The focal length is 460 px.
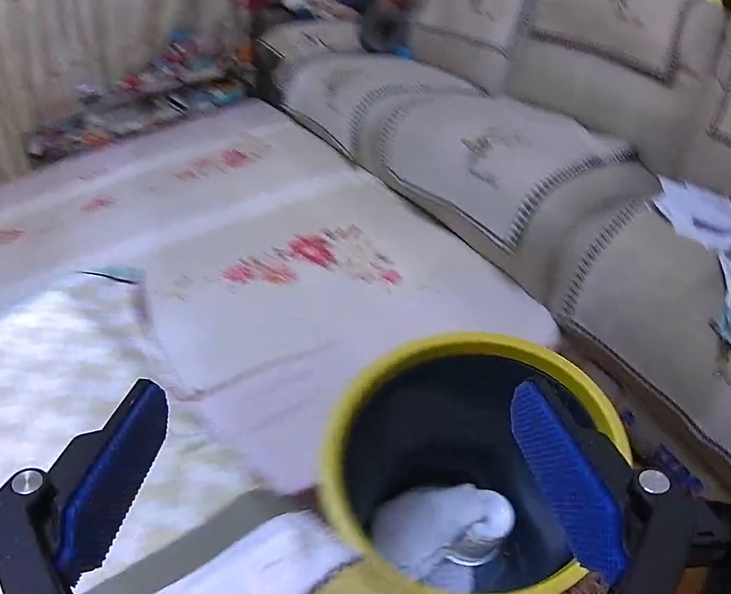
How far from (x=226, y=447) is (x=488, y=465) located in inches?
12.46

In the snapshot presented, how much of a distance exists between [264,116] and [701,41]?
189.9 cm

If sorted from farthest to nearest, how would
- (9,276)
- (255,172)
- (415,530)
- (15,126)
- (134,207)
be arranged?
(15,126)
(255,172)
(134,207)
(9,276)
(415,530)

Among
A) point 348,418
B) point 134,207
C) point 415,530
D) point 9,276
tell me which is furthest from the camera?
point 134,207

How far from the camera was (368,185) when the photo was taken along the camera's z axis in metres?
1.55

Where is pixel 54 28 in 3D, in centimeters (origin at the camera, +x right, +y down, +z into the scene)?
(-171.3, -146.6, 178.7)

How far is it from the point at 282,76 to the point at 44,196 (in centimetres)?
121.2

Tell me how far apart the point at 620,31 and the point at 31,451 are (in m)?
1.69

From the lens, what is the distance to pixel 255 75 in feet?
7.46

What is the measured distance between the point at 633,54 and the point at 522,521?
1.39 m

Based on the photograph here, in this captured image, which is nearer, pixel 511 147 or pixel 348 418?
pixel 348 418

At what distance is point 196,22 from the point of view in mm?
2225

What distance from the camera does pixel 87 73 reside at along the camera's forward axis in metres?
2.06

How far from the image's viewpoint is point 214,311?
3.608ft

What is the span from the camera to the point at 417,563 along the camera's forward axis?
16.56 inches

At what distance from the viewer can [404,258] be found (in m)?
1.24

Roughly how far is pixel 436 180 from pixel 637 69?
2.529 feet

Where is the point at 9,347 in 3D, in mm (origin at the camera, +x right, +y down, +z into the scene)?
(-278, 45, 281)

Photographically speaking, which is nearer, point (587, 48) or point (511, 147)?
point (511, 147)

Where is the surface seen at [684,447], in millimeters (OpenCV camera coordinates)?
(694, 338, 785)

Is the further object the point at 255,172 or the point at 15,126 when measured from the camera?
the point at 15,126

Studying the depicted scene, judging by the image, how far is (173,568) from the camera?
0.663 feet

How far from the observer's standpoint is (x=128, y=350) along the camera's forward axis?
0.995ft
